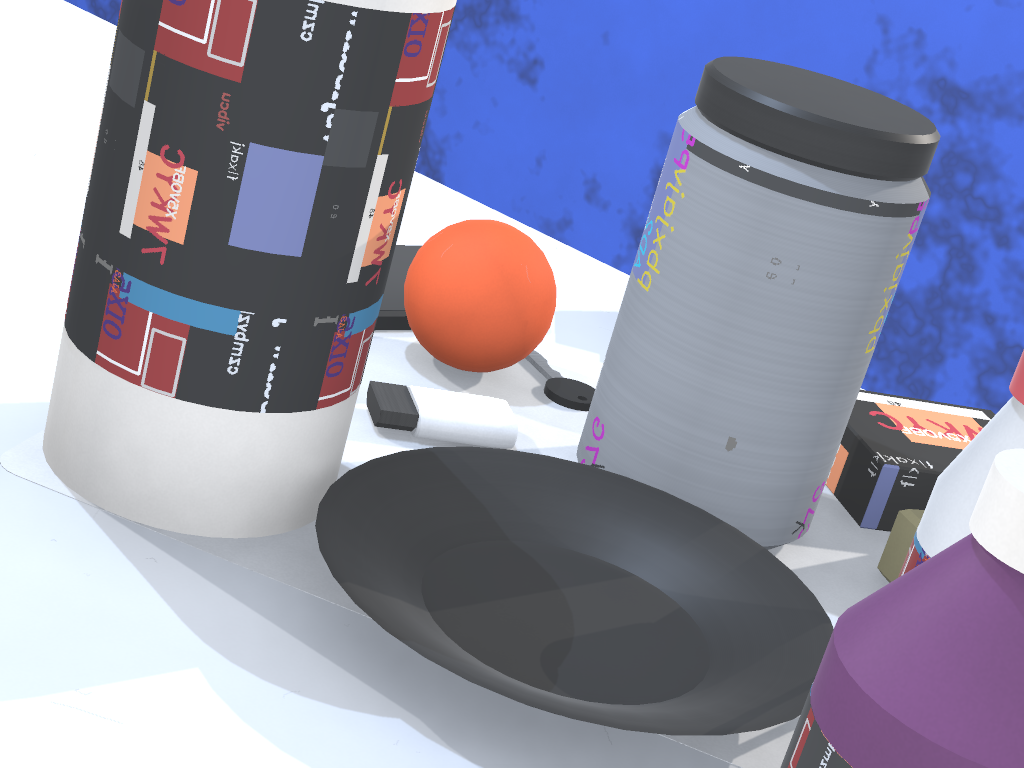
* **proximity winner the plate at pixel (x=574, y=590) vs the key at pixel (x=562, y=386):** the plate
* **distance camera to the ball at pixel (x=480, y=295):** 0.632 meters
* **deeper object, the spot at pixel (x=792, y=606) vs the spot at pixel (x=837, y=20):** the spot at pixel (x=837, y=20)
* **depth at the jar at pixel (x=760, y=292):** 0.540 meters
* **d(the plate at pixel (x=574, y=590), the ball at pixel (x=480, y=295)):** 0.147 meters
